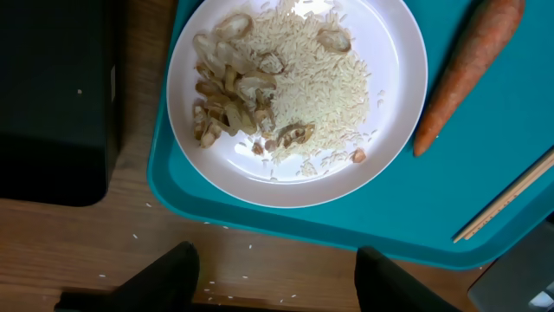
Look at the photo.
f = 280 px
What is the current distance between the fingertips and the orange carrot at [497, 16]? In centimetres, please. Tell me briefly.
The orange carrot at [497, 16] is 20.5 cm away.
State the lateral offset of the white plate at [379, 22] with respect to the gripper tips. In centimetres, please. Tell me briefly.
About 6.9 cm to the right.
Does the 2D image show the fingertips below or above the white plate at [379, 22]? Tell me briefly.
The fingertips appear below the white plate at [379, 22] in the 2D image.
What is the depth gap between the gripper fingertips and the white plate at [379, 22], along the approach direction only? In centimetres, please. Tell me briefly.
It's 14.0 cm.
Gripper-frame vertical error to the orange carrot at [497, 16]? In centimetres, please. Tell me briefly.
The gripper should go 7.4 cm up.
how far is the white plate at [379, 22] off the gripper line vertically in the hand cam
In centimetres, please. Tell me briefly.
Target offset 7.1 cm up.
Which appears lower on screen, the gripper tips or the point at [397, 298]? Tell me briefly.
In the camera image, the point at [397, 298] appears lower than the gripper tips.
